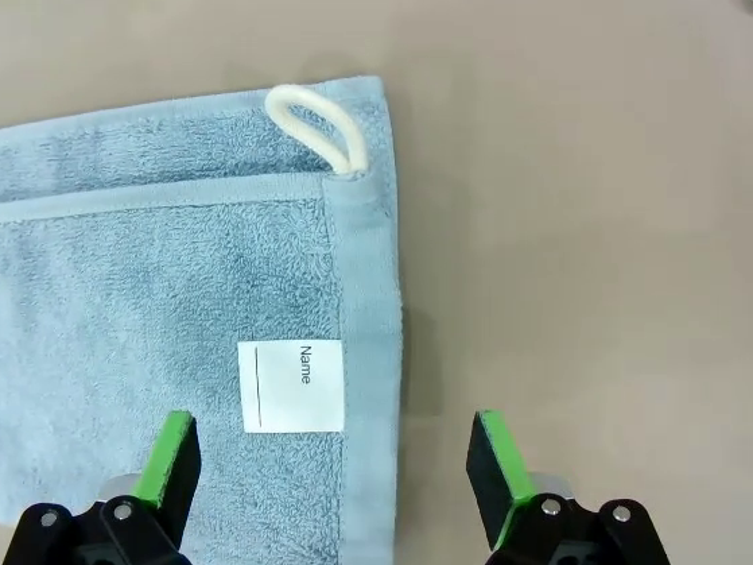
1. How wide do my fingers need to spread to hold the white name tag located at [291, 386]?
Looks like 3.6 cm.
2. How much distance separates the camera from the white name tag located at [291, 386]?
It's roughly 16.2 cm from the lens.
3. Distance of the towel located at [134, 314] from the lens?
Roughly 16.7 cm from the viewpoint.
